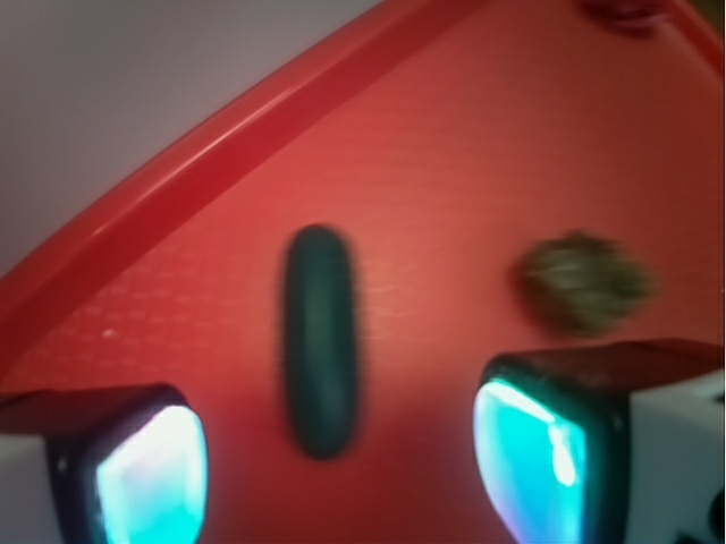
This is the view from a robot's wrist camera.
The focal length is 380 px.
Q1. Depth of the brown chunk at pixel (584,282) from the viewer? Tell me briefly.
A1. The brown chunk at pixel (584,282) sits 107 millimeters from the camera.

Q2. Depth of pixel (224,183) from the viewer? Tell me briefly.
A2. Pixel (224,183) sits 127 millimeters from the camera.

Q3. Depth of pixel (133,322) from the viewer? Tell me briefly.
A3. Pixel (133,322) sits 119 millimeters from the camera.

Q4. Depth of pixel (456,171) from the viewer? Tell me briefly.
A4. Pixel (456,171) sits 138 millimeters from the camera.

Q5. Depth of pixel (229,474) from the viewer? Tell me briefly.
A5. Pixel (229,474) sits 112 millimeters from the camera.

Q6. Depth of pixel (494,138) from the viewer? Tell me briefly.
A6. Pixel (494,138) sits 141 millimeters from the camera.

